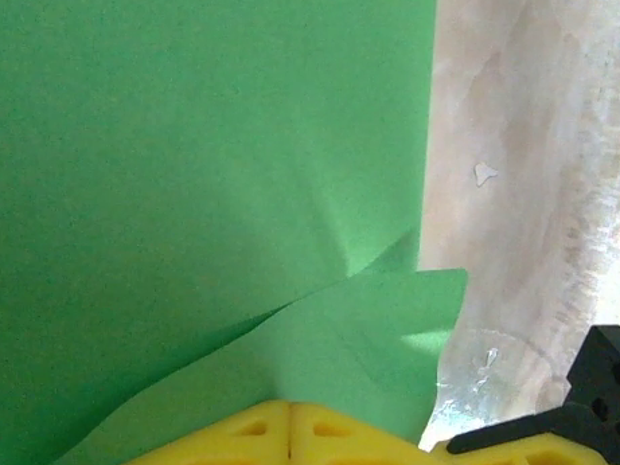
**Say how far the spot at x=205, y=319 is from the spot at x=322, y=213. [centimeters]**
2.9 centimeters.

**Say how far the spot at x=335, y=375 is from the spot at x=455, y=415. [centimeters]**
8.4 centimeters.

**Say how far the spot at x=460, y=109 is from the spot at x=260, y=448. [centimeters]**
9.1 centimeters.

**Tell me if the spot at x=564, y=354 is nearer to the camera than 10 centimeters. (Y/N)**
N.

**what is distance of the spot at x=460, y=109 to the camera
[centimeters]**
12.8 centimeters.

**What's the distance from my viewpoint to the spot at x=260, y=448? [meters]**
0.073 meters.

